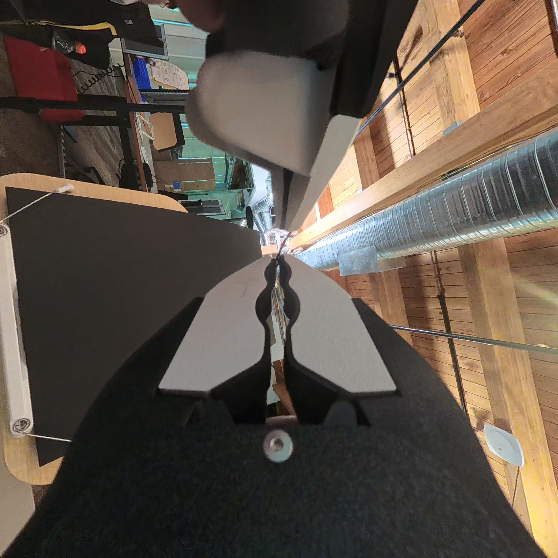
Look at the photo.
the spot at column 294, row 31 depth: 2.7 inches
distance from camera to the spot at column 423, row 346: 122.0 inches
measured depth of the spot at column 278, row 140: 3.6 inches
